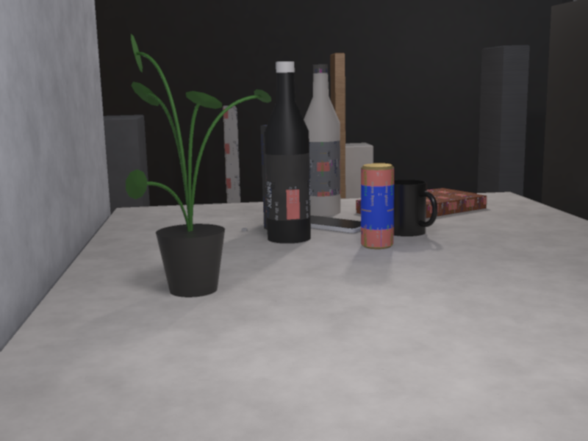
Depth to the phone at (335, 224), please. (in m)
1.26
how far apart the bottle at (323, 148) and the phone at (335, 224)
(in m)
0.18
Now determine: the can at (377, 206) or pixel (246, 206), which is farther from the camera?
pixel (246, 206)
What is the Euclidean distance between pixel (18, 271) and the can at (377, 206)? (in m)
0.54
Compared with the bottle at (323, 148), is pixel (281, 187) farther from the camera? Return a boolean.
false
